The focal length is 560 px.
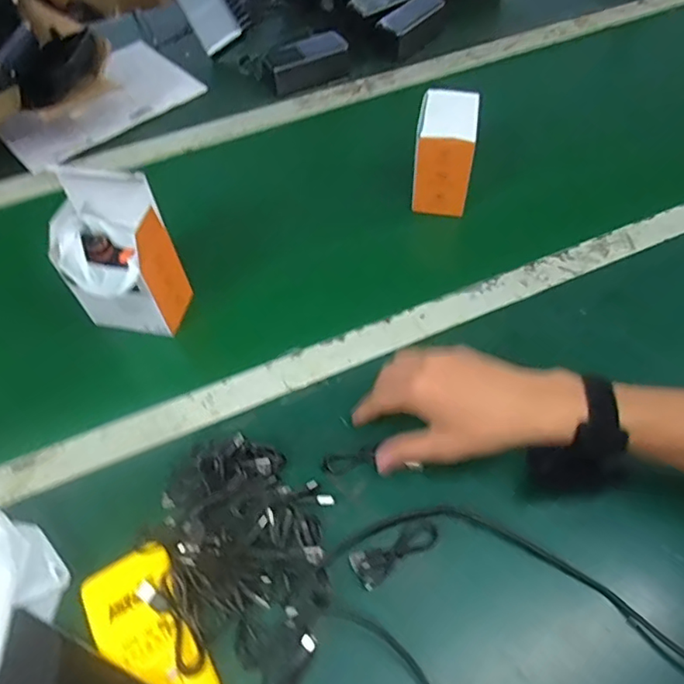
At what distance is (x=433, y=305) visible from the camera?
0.616 m

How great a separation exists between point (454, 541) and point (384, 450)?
9.4cm

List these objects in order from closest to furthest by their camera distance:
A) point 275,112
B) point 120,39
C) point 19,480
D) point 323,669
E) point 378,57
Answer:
point 323,669
point 19,480
point 275,112
point 378,57
point 120,39

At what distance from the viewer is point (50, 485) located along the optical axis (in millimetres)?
512

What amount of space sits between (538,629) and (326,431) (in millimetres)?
232

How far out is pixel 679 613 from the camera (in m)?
0.432

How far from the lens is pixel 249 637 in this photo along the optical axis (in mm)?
433

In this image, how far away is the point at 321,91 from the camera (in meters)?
0.861

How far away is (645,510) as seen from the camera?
482 millimetres

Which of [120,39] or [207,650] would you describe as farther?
[120,39]

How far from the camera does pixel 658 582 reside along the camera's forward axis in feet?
1.462

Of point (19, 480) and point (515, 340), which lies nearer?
point (19, 480)

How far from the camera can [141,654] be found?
422 millimetres

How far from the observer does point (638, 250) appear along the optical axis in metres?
0.646

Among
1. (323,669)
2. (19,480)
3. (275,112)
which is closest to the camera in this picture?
(323,669)

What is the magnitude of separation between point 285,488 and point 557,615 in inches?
9.36

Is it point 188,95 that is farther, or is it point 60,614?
point 188,95

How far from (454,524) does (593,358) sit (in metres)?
0.248

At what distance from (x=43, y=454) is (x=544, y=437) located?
17.71 inches

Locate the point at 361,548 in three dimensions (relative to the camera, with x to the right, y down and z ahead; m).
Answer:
(0.016, 0.170, 0.470)

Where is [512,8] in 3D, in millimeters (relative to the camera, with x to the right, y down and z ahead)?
(324, -637, 1033)

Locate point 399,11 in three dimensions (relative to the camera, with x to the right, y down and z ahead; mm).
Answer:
(95, -542, 886)

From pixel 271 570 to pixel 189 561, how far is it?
0.066 meters
